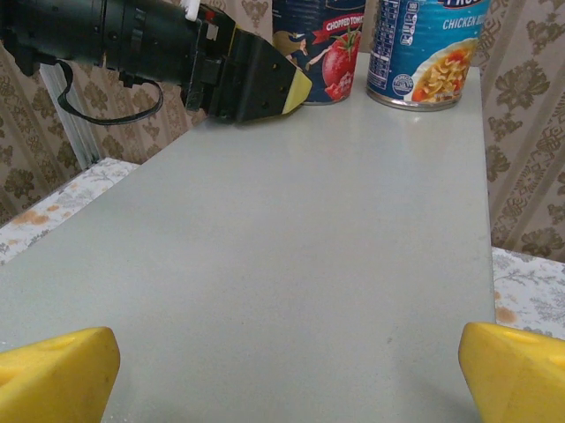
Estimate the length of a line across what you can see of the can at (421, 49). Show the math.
Real span: about 7.7 cm
Edges: (374, 42), (471, 58)
Span in the image = sqrt((471 - 374)^2 + (58 - 42)^2) = 98 px
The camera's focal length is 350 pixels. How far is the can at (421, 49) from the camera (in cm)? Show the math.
Depth = focal length * real span / span in the image = 350 * 7.7 / 98 = 27.5 cm
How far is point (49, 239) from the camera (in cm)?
17.1
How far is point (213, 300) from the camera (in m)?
0.143
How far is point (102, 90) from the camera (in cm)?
79.5
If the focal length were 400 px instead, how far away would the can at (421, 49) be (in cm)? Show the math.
Depth = focal length * real span / span in the image = 400 * 7.7 / 98 = 31.4 cm
